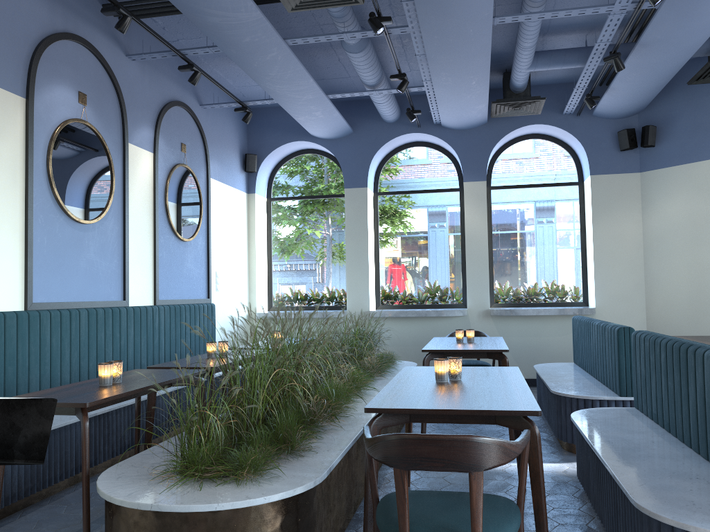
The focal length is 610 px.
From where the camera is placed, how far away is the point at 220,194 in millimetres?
7804

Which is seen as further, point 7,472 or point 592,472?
point 7,472

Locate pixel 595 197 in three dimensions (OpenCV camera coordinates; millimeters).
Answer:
(3059, -867, 7807)

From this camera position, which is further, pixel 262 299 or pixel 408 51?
pixel 262 299

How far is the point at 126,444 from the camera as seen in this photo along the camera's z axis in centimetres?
458

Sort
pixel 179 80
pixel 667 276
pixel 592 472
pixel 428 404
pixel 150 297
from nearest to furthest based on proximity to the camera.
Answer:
pixel 428 404 → pixel 592 472 → pixel 150 297 → pixel 179 80 → pixel 667 276

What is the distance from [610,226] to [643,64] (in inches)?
92.1

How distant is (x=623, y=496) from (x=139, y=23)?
479 cm

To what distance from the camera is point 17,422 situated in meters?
0.75

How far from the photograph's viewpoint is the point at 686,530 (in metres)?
2.00

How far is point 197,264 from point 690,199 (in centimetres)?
579

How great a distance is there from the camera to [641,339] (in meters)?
3.77

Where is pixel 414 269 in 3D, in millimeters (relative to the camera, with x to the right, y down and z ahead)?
(840, 44, 8717)

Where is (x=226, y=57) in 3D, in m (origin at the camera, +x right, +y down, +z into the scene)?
(-1.44, -2.34, 6.87)

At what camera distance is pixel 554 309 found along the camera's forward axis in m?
7.56

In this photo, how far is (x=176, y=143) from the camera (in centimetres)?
668

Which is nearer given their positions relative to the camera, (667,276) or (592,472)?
(592,472)

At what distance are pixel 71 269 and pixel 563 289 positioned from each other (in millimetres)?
6121

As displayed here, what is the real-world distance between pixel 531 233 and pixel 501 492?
5.26 metres

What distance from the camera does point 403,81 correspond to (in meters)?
6.25

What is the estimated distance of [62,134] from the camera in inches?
190

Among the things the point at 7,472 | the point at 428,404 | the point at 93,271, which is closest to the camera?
the point at 428,404

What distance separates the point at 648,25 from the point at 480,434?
12.4ft
